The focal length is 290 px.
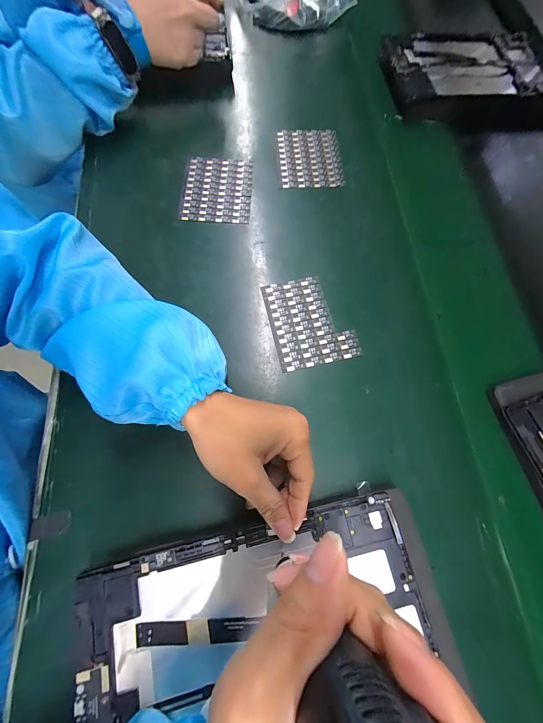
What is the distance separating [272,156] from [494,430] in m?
0.413

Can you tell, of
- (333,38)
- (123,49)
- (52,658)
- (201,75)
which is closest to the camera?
(52,658)

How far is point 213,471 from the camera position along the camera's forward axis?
0.642 ft

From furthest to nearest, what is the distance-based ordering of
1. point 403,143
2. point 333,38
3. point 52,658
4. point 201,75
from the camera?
point 333,38 → point 403,143 → point 201,75 → point 52,658

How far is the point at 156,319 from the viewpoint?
208 millimetres

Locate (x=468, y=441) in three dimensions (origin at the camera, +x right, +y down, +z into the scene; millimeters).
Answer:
(189, 76, 274)

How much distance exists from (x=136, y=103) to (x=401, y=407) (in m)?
0.530

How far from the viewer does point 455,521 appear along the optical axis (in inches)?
9.83

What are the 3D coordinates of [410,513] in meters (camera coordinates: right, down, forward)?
(0.122, 0.133, 0.250)

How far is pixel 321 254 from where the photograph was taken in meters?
0.333

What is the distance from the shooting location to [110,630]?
0.198 meters

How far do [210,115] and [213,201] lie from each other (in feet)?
0.663

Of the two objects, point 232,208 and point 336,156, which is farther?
point 336,156

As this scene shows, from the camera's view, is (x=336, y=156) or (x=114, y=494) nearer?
(x=114, y=494)

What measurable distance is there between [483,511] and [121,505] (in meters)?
0.321

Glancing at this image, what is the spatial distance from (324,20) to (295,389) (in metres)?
0.628

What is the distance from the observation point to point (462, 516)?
252mm

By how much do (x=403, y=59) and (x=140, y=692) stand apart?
29.94 inches

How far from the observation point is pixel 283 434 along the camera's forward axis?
0.197m

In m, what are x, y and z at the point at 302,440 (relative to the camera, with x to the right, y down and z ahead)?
(0.022, 0.056, 0.202)

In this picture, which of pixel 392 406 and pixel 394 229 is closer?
pixel 392 406

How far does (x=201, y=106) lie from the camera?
1.391 ft

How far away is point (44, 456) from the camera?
0.255m
